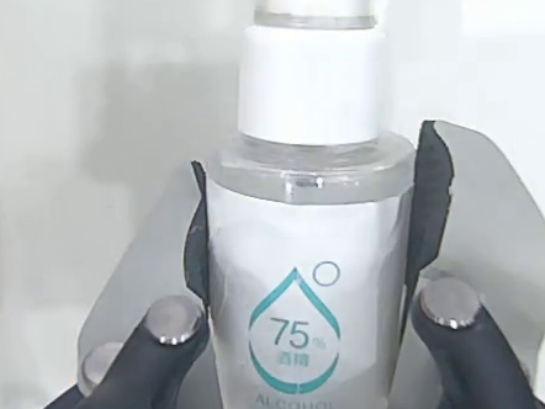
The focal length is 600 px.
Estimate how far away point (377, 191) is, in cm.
10.0
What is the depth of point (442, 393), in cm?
8.1
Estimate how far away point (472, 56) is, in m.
0.156
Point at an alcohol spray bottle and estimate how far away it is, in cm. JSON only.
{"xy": [308, 192], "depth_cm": 9.6}
